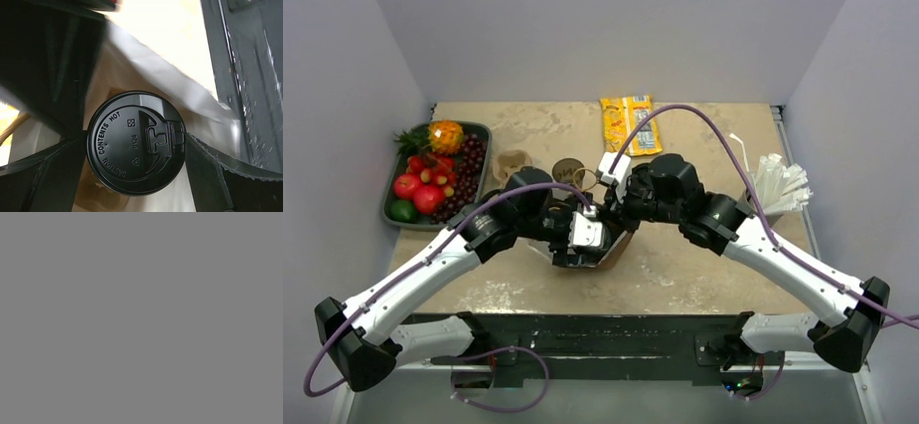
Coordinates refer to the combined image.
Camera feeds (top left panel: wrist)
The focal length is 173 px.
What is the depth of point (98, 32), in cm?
9.5
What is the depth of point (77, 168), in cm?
12.2
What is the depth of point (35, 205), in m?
0.07
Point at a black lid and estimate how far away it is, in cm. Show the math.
Pixel: (128, 133)
Endpoints: (134, 196), (137, 91)
Apparent size = sqrt((137 - 134)**2 + (196 - 91)**2) = 105 px
Actual size ~ 8.4 cm
Depth = focal length * actual size / apparent size = 173 * 8.4 / 105 = 13.8 cm
